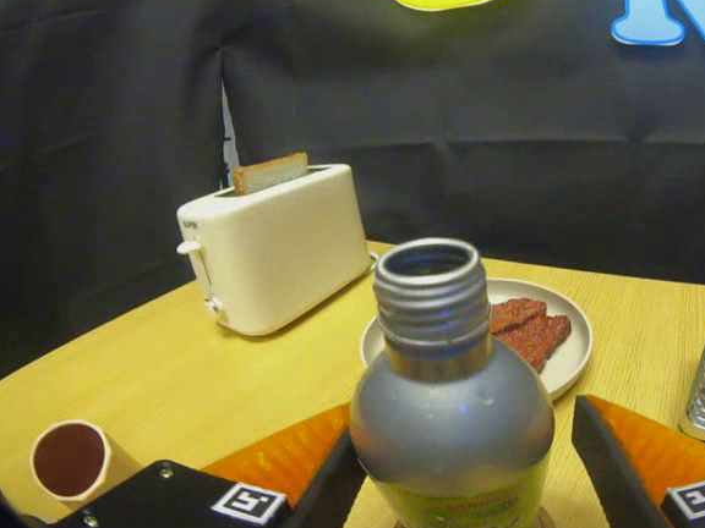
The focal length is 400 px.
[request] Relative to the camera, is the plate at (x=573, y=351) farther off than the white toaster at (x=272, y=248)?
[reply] no
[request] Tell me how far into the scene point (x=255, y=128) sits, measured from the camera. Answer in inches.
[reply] The depth is 36.2 in.
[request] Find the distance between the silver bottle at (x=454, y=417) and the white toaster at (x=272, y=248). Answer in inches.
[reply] ~14.4 in
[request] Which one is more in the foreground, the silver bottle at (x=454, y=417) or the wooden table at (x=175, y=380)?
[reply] That's the silver bottle.
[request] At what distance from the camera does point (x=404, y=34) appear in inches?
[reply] Roughly 22.2 in from the viewpoint.
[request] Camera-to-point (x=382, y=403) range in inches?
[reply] I'd estimate 3.9 in.
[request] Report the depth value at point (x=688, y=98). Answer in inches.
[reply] I'd estimate 12.8 in.
